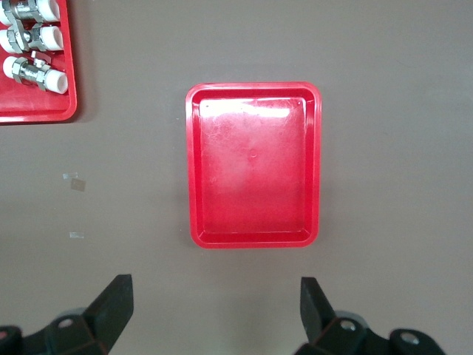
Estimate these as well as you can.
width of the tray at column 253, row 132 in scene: 26.3 centimeters
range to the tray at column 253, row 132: 58.9 centimeters
